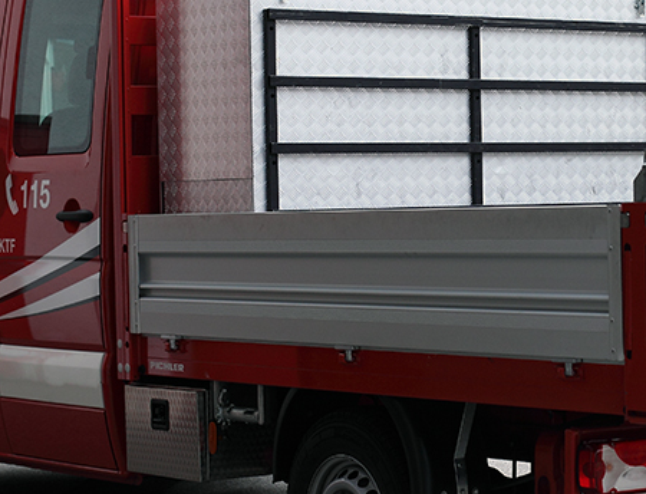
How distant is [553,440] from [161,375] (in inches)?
82.8

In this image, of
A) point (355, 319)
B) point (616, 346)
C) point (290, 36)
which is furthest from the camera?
point (290, 36)

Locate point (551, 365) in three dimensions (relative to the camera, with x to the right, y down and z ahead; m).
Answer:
(0.65, 0.34, 5.26)

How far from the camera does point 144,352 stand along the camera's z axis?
23.7 feet

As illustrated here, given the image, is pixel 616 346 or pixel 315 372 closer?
pixel 616 346

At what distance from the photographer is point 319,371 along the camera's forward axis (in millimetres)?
6220

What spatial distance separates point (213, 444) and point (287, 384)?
0.65 metres

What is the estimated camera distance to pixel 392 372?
5.88 m

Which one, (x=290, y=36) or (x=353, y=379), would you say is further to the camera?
(x=290, y=36)

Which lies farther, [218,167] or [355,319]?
[218,167]

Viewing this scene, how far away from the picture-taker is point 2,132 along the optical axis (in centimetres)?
812

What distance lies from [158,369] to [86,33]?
1.44 m

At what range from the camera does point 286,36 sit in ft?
23.3

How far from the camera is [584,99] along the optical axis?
310 inches

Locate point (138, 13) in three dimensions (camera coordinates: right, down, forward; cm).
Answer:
(-73, -93, 743)

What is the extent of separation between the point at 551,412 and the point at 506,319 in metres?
0.47

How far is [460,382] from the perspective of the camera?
5.61 metres

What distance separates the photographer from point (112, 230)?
7.37 m

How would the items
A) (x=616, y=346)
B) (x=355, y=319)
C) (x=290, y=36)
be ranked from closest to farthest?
(x=616, y=346)
(x=355, y=319)
(x=290, y=36)

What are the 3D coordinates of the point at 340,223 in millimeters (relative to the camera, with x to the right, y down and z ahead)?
(58, -76, 5989)

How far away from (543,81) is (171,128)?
63.0 inches

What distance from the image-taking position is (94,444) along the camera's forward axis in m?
7.54

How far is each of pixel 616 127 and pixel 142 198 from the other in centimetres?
208
